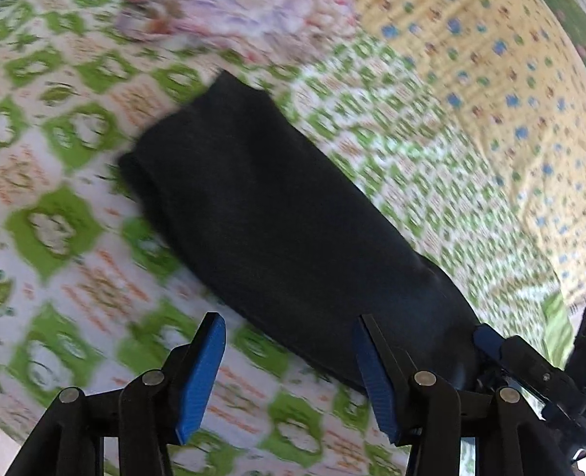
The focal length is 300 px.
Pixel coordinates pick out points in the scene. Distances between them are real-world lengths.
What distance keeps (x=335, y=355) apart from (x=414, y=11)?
0.614 metres

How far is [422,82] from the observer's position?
0.529 metres

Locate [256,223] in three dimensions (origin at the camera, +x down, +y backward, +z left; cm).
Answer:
(-0.8, -16.3, 2.0)

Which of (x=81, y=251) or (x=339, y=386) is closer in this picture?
(x=81, y=251)

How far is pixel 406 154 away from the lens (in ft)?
1.378

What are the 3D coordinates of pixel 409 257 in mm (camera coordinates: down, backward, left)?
(17, -247, -101)

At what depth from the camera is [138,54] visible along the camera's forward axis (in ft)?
0.607

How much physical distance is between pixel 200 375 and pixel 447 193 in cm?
50.3

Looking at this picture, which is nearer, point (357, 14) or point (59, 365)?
point (59, 365)

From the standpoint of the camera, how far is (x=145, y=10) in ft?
0.664

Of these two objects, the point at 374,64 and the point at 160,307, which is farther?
the point at 374,64

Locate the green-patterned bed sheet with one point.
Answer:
(26, 186)

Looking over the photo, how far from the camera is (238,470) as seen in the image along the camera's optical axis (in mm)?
120

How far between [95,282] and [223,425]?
9.0 cm

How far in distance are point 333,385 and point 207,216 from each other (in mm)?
129

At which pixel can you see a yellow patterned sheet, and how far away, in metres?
(490,59), 0.434 metres

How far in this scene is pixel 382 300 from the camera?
0.214 meters

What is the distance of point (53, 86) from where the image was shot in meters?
0.129

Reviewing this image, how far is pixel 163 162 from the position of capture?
12.3cm
